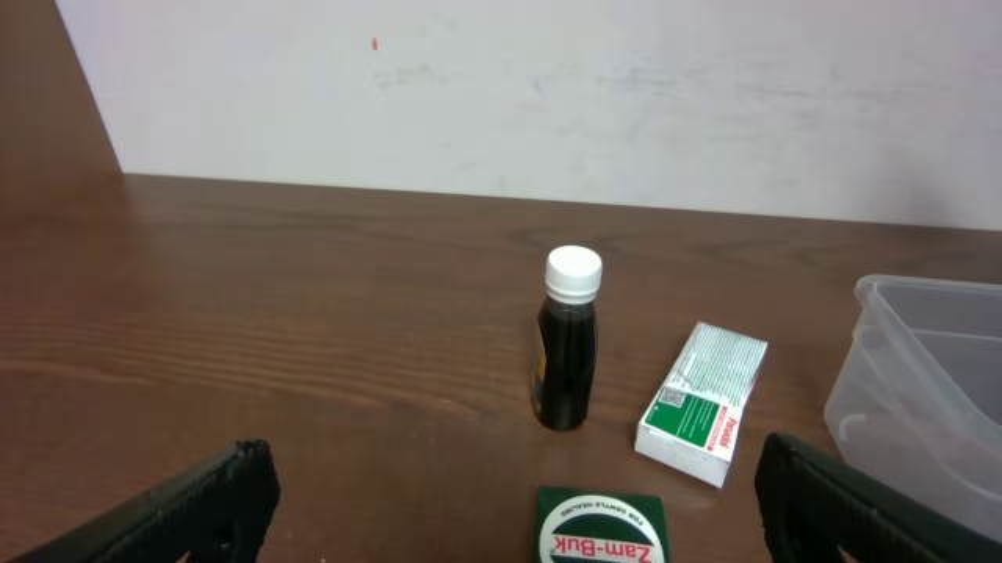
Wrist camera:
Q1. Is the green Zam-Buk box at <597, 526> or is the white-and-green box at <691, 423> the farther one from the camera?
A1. The white-and-green box is further away.

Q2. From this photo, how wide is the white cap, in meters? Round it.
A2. Approximately 0.03 m.

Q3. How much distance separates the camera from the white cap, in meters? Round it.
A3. Approximately 0.27 m.

